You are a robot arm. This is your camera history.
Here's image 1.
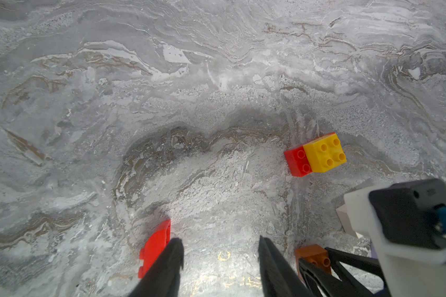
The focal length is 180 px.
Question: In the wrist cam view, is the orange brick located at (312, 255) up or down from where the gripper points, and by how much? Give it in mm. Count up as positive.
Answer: -101

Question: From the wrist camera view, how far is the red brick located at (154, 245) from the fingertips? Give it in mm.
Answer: 101

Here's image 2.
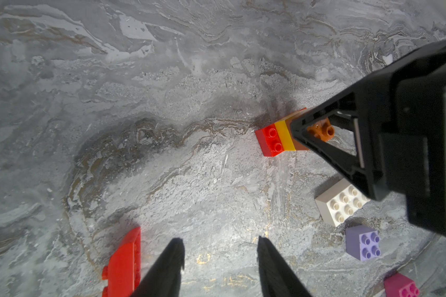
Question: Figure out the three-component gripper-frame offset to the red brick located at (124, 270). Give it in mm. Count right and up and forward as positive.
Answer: (-77, -56, +22)

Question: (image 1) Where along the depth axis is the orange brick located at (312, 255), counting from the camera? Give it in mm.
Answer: 197

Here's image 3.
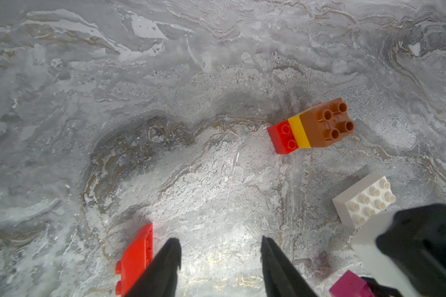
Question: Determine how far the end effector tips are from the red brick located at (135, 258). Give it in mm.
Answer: 89

